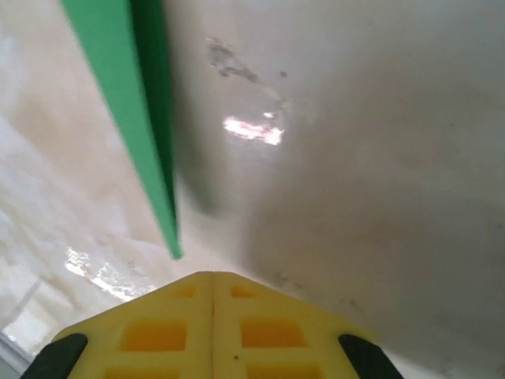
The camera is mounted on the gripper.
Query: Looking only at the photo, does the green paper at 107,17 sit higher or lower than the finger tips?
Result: Higher.
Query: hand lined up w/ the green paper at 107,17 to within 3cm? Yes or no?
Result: No.
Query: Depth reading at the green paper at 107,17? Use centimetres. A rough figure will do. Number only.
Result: 8
